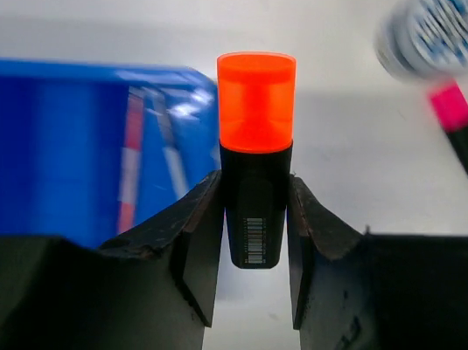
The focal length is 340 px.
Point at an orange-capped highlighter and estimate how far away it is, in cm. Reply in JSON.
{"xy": [254, 79], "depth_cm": 11.0}
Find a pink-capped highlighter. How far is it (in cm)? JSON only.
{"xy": [457, 119], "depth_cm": 29.0}
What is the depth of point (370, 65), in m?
0.302
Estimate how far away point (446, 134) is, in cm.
30.6
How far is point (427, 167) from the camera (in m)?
0.309
